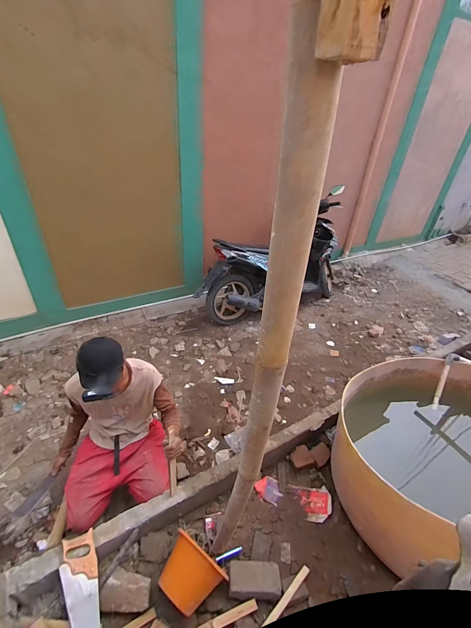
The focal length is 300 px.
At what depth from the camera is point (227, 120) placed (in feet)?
7.864

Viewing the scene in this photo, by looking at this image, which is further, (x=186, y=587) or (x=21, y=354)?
(x=21, y=354)

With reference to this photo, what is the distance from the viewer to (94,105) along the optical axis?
192.6 cm

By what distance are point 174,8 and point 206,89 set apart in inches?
18.81

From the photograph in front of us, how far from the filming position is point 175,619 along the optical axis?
1078 millimetres

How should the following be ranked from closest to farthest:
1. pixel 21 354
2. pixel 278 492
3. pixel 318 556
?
pixel 318 556
pixel 278 492
pixel 21 354

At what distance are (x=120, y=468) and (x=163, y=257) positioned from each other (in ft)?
6.071

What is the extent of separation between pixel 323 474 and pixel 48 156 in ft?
8.424

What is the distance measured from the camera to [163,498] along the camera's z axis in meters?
1.290

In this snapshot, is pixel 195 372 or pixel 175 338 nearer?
pixel 195 372

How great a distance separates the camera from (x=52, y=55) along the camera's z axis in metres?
1.668

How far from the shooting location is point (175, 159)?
2.356 m

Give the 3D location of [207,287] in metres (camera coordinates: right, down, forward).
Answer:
(-0.239, -0.226, 2.551)

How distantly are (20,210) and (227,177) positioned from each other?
1600 mm

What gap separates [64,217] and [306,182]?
7.773ft

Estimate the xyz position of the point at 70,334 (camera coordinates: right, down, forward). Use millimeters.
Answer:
(-1388, 169, 2517)

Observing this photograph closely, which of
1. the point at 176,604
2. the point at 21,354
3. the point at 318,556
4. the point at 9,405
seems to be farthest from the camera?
the point at 21,354

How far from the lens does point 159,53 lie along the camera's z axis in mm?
1890

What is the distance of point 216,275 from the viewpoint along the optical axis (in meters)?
2.548

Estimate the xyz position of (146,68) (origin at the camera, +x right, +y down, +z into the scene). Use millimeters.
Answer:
(-569, -1572, 1912)

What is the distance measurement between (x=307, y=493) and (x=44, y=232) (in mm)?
2427

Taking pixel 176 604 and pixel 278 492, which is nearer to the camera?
pixel 176 604

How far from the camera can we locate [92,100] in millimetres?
1904
